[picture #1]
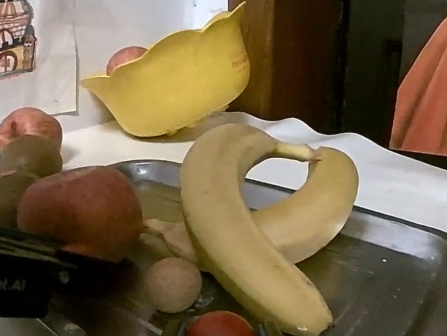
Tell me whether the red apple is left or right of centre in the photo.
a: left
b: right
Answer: a
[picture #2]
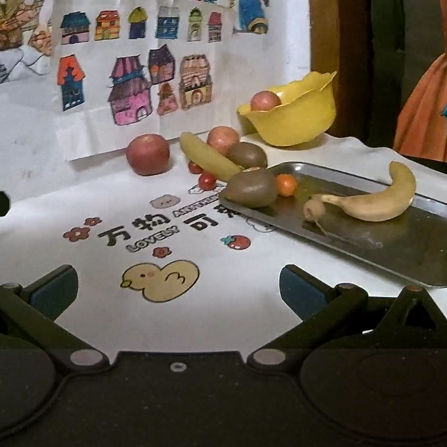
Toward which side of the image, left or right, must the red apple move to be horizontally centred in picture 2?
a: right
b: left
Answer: a
